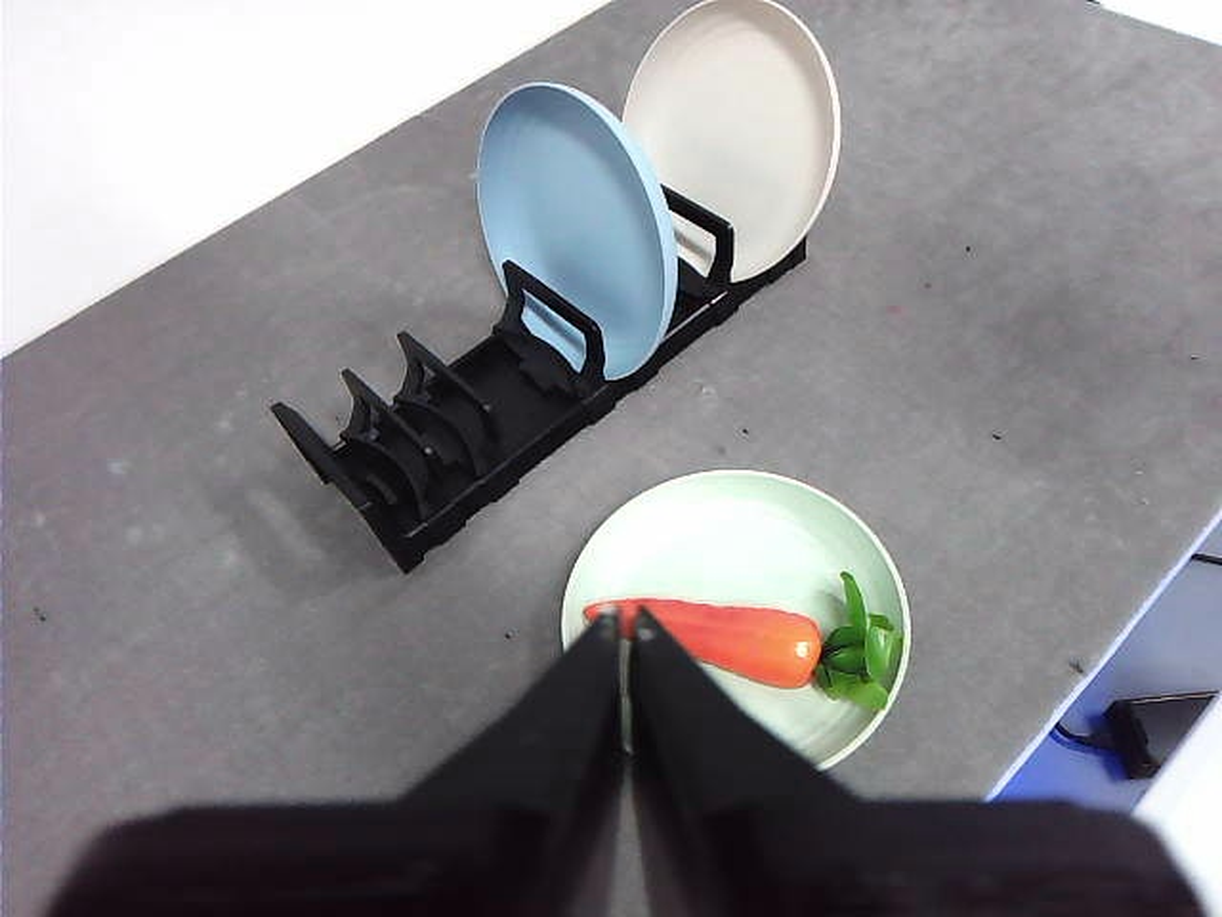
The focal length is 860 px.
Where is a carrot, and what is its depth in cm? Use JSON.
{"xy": [766, 644], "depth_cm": 46.9}
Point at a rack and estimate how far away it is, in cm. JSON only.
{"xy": [426, 457], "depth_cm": 56.6}
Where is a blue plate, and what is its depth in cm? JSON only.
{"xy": [575, 211], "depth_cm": 60.7}
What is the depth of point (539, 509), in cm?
59.5
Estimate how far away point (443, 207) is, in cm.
80.6
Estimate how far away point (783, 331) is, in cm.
66.4
